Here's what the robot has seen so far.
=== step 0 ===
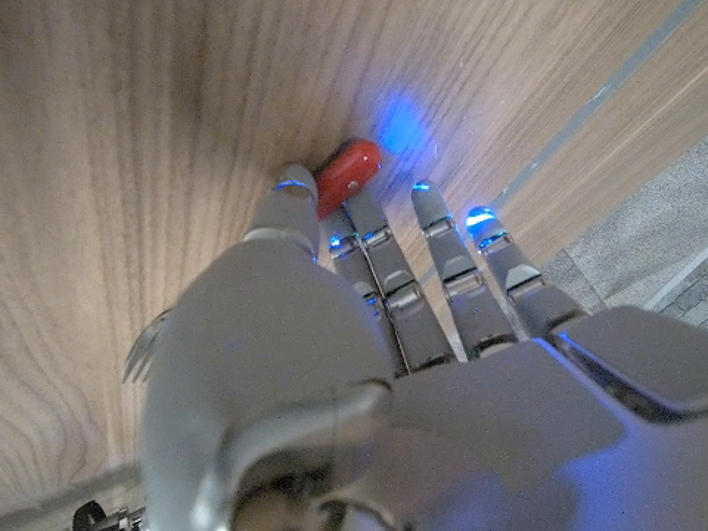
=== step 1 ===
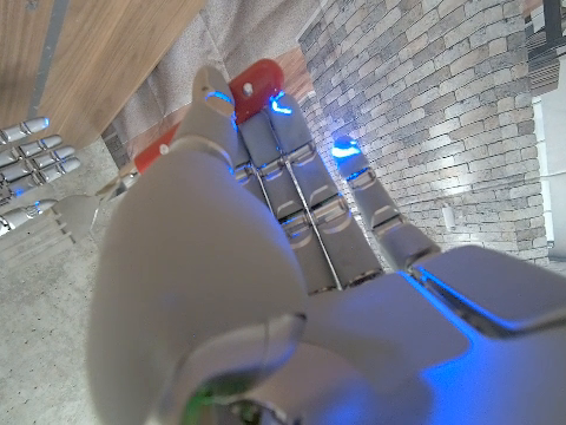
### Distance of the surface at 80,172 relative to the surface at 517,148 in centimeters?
110.6cm

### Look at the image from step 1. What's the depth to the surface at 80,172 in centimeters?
81.8cm

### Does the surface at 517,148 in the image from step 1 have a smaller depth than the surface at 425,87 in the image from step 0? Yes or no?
No

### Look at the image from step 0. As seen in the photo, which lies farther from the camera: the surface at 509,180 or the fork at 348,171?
The surface at 509,180

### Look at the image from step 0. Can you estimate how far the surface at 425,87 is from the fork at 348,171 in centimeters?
4.9cm

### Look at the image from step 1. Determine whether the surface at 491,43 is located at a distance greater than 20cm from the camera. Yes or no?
Yes

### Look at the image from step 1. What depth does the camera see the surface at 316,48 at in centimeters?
48.3cm

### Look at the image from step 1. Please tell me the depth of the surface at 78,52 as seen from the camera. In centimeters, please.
39.6cm

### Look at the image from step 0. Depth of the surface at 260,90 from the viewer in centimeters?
11.3cm

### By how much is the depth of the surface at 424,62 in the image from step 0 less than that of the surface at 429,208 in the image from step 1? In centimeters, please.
40.6cm

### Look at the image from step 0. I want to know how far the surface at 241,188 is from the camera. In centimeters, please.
14.1cm

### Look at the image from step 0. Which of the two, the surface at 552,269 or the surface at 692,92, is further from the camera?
The surface at 552,269

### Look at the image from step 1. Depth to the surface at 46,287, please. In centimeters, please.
68.9cm

